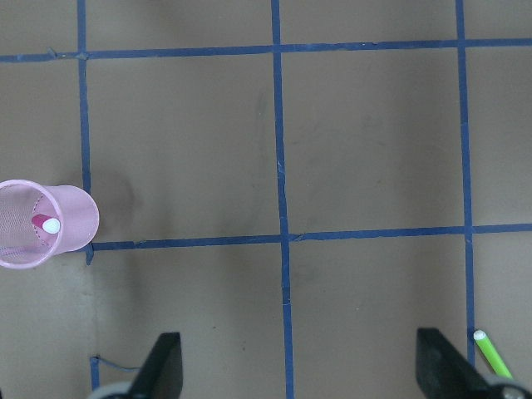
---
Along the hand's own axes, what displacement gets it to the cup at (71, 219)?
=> Looks like 21.8 centimeters to the left, 0.9 centimeters up and 24.5 centimeters forward.
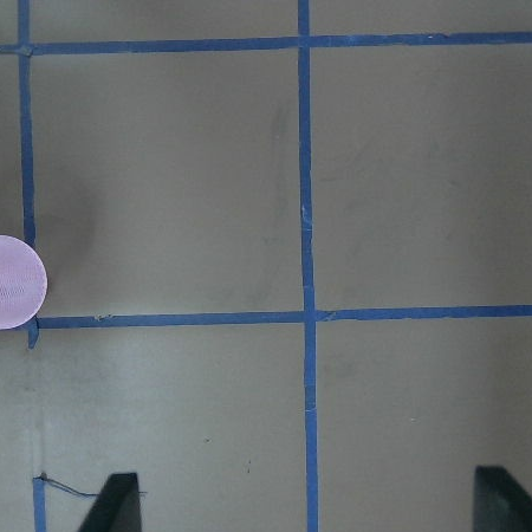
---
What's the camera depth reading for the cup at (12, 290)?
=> It's 41.2 centimeters away.
